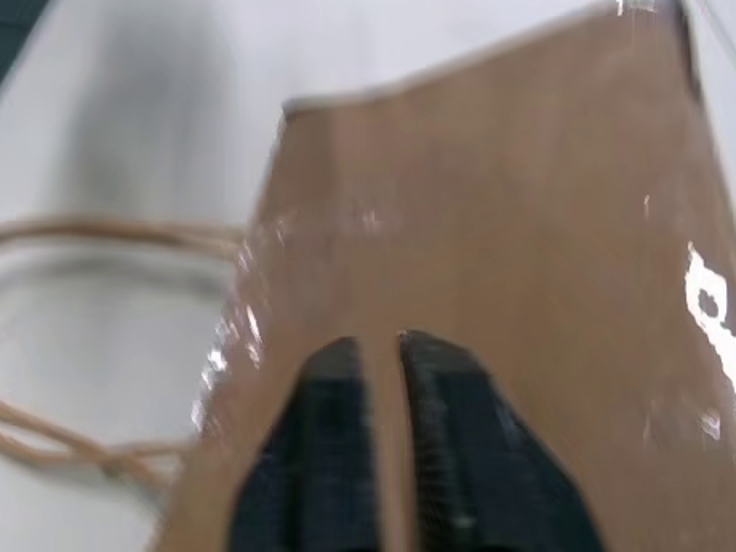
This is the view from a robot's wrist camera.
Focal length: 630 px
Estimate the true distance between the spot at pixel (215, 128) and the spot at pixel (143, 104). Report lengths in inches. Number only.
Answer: 1.3
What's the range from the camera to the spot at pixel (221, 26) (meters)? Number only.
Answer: 0.298
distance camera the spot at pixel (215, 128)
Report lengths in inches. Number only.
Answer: 10.0
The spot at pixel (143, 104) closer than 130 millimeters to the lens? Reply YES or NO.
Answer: NO.
